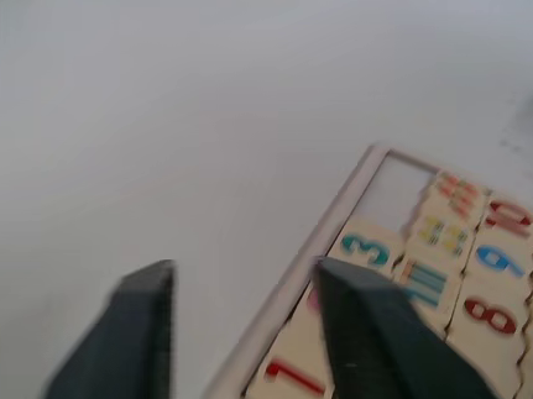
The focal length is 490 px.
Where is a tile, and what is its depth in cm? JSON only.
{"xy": [365, 243], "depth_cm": 21.8}
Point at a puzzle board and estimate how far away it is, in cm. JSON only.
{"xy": [494, 271], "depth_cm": 21.7}
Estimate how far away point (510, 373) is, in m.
0.18
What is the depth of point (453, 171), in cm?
27.6
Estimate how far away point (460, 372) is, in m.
0.06
